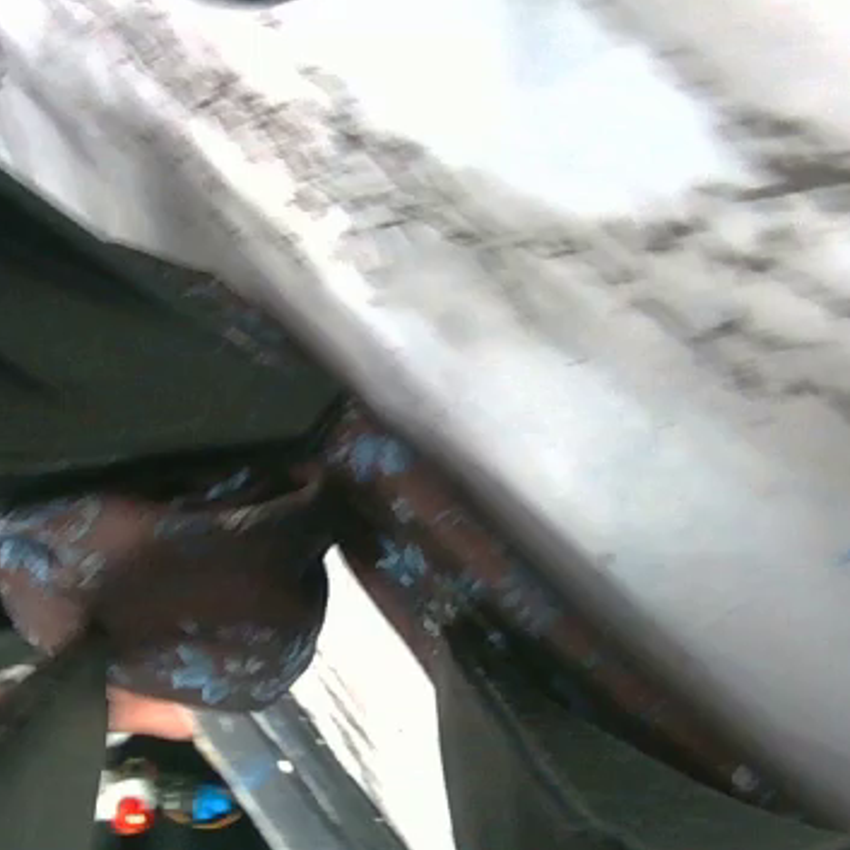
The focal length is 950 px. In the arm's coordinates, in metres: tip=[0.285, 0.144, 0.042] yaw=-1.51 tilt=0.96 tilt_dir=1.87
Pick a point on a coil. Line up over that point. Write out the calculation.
Coil: at (176, 593)
Going straight down, the gripper lands at: (276, 650)
Offset right in the picture ≈ -0.010 m
Offset up in the picture ≈ 0.017 m
Picture right, in the arm's axes = (cos(yaw), sin(yaw)) = (cos(-1.51), sin(-1.51)) = (0.061, -0.998)
Picture up, in the arm's axes = (-sin(yaw), cos(yaw)) = (0.998, 0.061)
Move = offset right × picture right + offset up × picture up = -0.010 × (0.061, -0.998) + 0.017 × (0.998, 0.061) = (0.016, 0.011) m
New position = tip + move = (0.285, 0.144) + (0.016, 0.011) = (0.301, 0.155) m
Distance to move = √(0.016² + 0.011²) = 0.019 m
Already lined up (within 0.02 m)? 0.019 < 0.02, so yes
